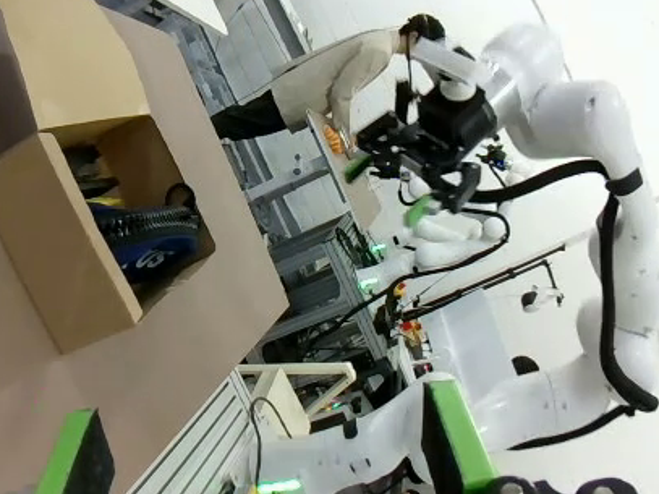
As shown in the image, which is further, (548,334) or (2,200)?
(548,334)

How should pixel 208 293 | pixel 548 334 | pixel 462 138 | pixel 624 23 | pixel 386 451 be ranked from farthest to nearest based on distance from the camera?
pixel 548 334 → pixel 624 23 → pixel 386 451 → pixel 208 293 → pixel 462 138

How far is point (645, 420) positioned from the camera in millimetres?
3537

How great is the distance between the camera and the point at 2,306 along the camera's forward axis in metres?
0.429

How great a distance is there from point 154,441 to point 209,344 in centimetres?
21.6

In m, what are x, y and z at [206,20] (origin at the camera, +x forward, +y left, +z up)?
(1.386, 0.301, 0.575)

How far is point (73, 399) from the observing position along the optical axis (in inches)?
18.53

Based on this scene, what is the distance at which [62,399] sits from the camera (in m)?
0.458

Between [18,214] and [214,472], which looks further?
[214,472]

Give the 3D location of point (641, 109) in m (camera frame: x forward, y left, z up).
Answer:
(3.895, -2.360, 1.001)

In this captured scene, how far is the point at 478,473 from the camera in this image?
10.4 centimetres

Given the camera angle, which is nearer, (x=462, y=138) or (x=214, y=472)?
(x=462, y=138)

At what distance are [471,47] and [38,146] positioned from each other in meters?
4.117

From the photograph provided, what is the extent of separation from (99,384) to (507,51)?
23.05 inches

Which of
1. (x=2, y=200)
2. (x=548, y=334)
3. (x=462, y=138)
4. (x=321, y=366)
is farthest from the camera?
(x=548, y=334)

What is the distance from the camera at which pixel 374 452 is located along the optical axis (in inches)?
37.02

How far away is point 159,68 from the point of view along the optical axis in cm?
96.7

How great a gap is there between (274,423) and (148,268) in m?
0.701

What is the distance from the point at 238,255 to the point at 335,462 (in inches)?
15.42

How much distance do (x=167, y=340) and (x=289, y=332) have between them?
2.069m

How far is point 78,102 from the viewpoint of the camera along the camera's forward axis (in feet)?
1.628

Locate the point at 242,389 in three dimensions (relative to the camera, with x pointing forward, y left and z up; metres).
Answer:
(1.110, 0.166, -0.277)

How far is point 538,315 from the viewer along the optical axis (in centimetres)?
431.7
